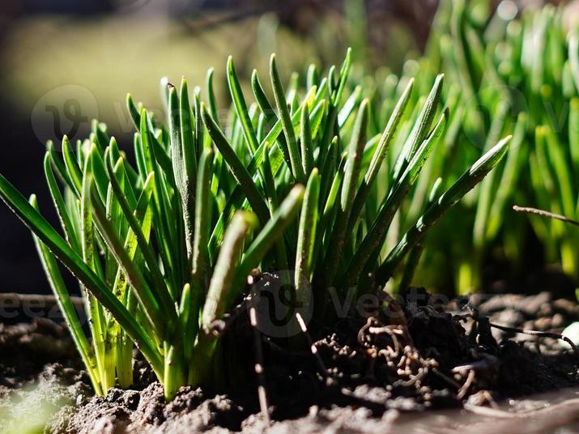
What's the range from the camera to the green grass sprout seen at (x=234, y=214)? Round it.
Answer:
Around 0.31 meters.
